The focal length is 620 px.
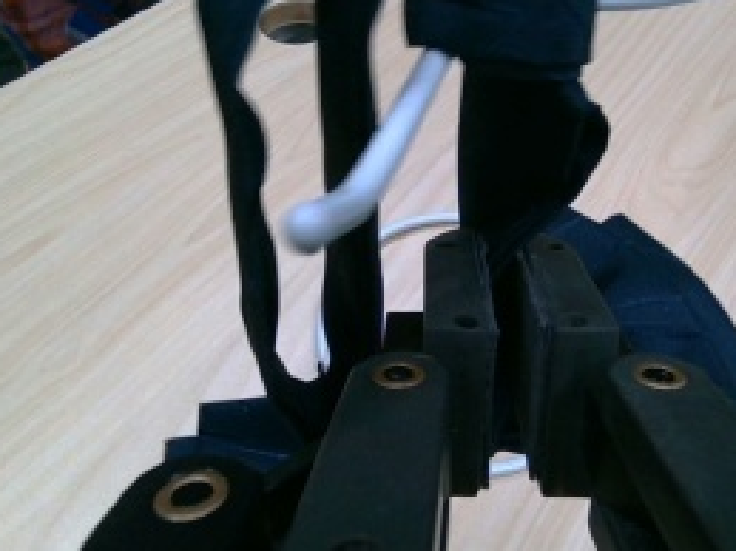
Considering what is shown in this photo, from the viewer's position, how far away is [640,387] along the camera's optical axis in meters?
0.07

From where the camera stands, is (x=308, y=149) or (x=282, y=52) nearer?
(x=308, y=149)

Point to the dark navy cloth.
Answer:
(518, 126)

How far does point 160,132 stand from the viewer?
364mm

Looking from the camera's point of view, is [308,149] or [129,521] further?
[308,149]

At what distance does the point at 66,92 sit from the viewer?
1.262ft

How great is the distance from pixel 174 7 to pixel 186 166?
5.93 inches

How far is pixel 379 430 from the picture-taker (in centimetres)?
6.7

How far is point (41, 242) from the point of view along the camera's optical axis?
322 millimetres

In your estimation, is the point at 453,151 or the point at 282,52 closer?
the point at 453,151

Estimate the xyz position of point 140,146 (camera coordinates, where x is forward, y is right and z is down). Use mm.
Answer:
(358, -122, -71)

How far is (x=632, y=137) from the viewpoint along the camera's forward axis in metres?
0.35

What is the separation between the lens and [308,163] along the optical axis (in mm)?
348

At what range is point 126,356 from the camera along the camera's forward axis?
0.28 metres

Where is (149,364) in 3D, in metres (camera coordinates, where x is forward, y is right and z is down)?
(0.282, -0.093, 0.039)

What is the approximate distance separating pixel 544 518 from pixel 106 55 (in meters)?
0.37

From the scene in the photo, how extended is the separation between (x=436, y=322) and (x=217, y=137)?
0.30 m
